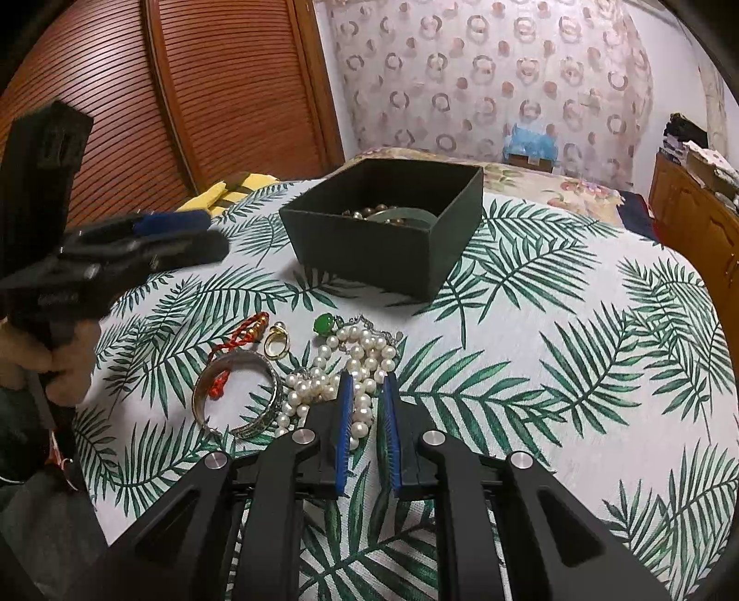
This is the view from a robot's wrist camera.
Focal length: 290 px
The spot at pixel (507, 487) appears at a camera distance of 6 cm.
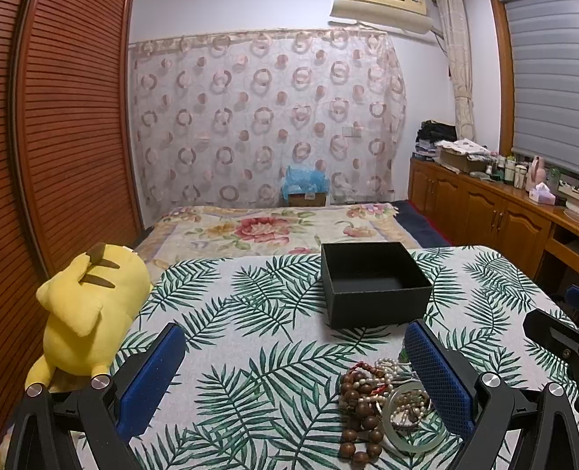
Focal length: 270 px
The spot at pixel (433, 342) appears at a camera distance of 9 cm.
